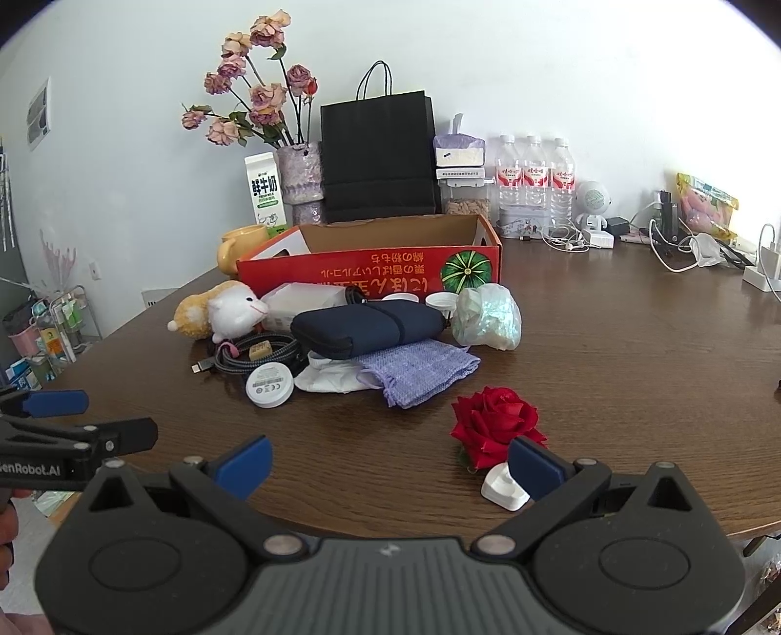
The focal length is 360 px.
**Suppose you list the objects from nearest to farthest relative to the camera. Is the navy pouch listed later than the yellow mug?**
no

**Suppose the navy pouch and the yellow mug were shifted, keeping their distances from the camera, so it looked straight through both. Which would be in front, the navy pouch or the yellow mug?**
the navy pouch

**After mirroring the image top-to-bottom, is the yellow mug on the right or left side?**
left

